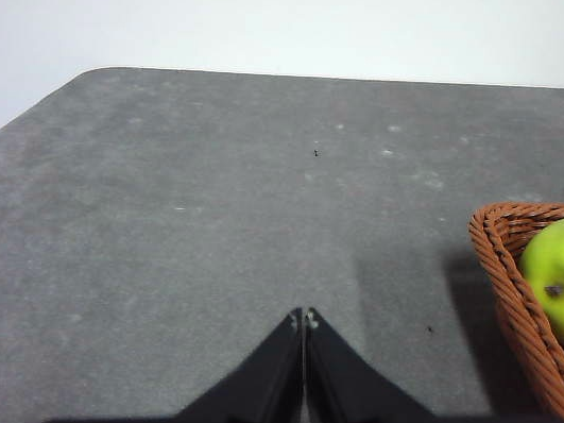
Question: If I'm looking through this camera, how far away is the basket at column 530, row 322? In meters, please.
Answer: approximately 0.207 meters

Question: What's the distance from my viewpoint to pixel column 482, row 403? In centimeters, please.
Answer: approximately 24.8 centimeters

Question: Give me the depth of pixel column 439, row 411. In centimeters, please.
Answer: approximately 24.3 centimeters

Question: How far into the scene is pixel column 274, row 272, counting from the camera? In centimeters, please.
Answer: approximately 34.0 centimeters

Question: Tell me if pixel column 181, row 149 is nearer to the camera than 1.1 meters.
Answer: yes

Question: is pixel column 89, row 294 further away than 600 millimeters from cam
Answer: no

